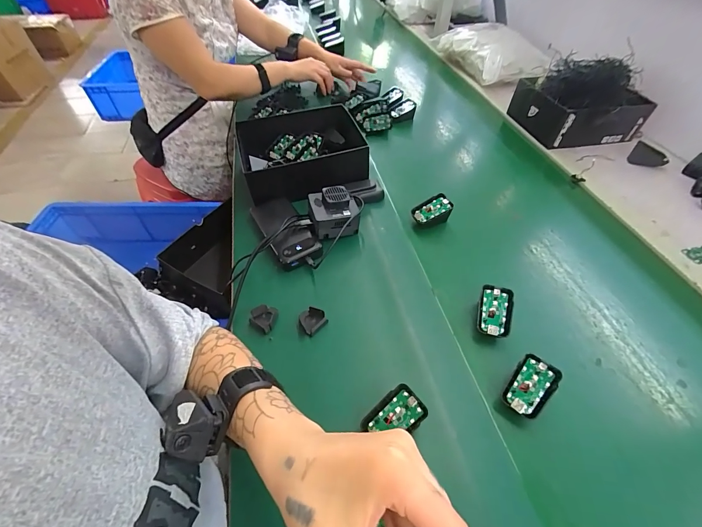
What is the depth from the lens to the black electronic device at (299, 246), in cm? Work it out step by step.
Edge pixels: (276, 258), (317, 239)
Real size parallel to the image plane ~ 7.4 cm
Size in the image = sqrt((317 - 276)**2 + (258 - 239)**2) = 45 px
Focal length ~ 330 px
Depth = focal length * real size / size in the image = 330 * 7.4 / 45 = 54.3 cm
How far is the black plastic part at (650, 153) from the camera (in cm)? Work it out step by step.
Edge pixels: (634, 145), (667, 164)
Real size parallel to the image plane ~ 8.5 cm
Size in the image = sqrt((667 - 634)**2 + (164 - 145)**2) = 38 px
Depth = focal length * real size / size in the image = 330 * 8.5 / 38 = 73.8 cm
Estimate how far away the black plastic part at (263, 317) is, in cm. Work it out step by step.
Edge pixels: (274, 307), (262, 332)
Real size parallel to the image plane ~ 3.9 cm
Size in the image = sqrt((274 - 262)**2 + (332 - 307)**2) = 28 px
Depth = focal length * real size / size in the image = 330 * 3.9 / 28 = 46.0 cm
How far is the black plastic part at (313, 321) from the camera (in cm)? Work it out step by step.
Edge pixels: (301, 330), (323, 310)
Real size parallel to the image plane ~ 4.1 cm
Size in the image = sqrt((323 - 301)**2 + (330 - 310)**2) = 30 px
Depth = focal length * real size / size in the image = 330 * 4.1 / 30 = 45.1 cm
